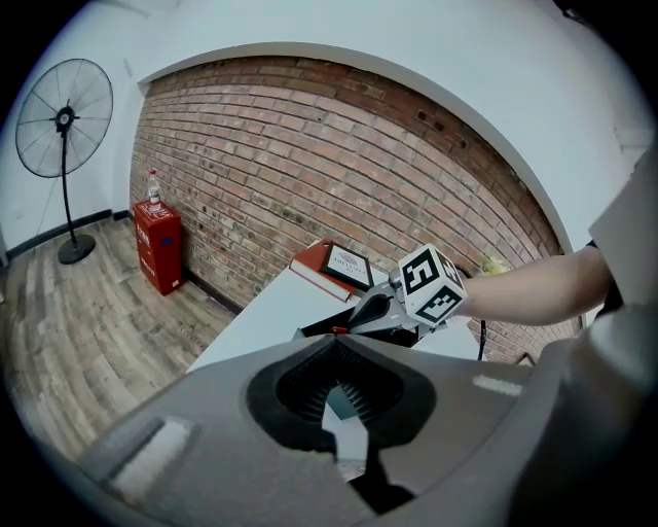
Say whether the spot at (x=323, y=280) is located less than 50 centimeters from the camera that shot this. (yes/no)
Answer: Yes
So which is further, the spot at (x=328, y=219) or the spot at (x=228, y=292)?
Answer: The spot at (x=228, y=292)
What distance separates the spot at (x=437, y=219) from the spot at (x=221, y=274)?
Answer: ~120.3 centimeters
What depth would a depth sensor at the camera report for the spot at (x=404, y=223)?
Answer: ~57.4 centimeters
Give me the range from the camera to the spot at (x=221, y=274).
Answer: ~87.8 centimeters
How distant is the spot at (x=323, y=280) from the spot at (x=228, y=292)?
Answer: ~88.4 centimeters
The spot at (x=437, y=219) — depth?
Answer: ~54.0 centimeters
